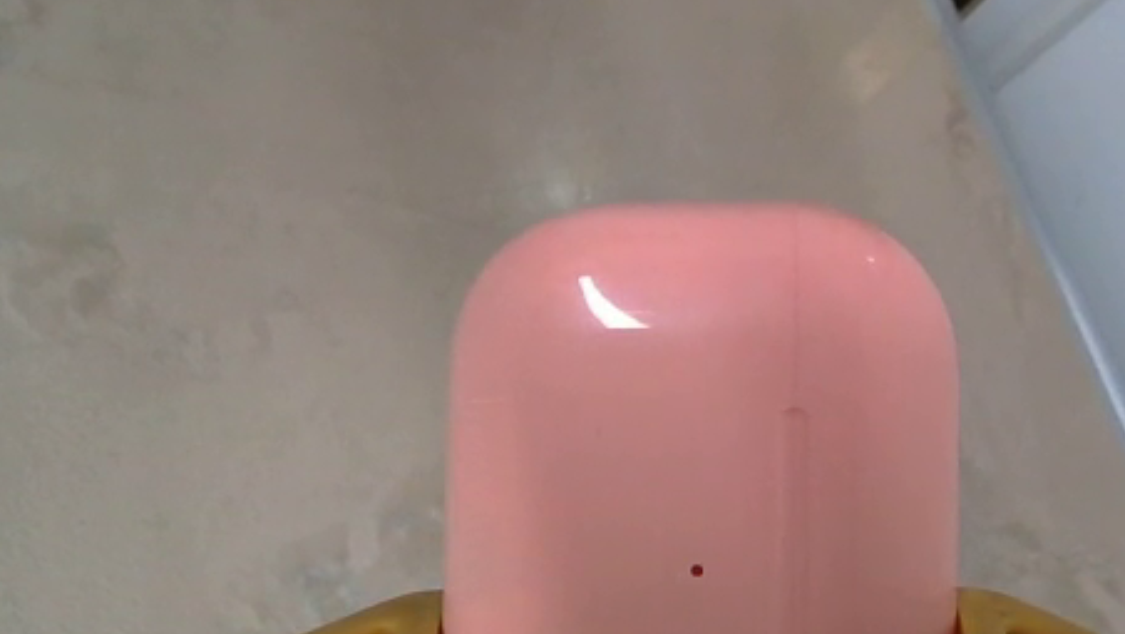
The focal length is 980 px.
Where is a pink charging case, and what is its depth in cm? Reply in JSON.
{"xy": [699, 570], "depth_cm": 7.8}
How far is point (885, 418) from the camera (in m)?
0.079
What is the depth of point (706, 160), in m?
0.457
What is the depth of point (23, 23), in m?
0.328
